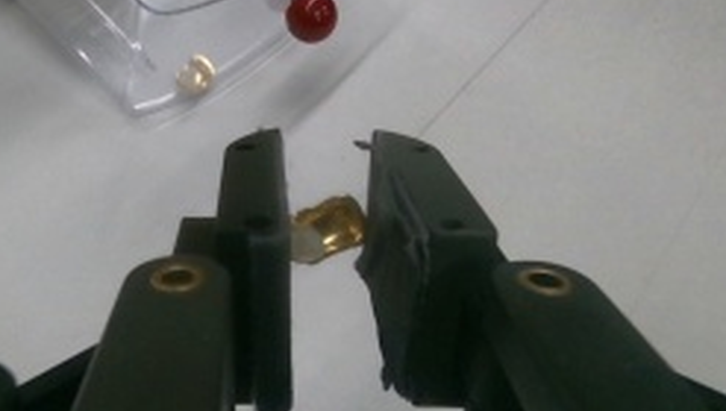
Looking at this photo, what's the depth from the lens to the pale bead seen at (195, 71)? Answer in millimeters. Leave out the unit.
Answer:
225
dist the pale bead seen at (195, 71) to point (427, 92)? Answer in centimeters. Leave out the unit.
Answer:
8.7
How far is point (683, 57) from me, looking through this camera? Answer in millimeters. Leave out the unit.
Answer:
292
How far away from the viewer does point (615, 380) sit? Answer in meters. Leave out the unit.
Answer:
0.067
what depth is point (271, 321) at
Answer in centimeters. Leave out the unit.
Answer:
8.9
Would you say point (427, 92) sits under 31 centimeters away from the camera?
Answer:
Yes.
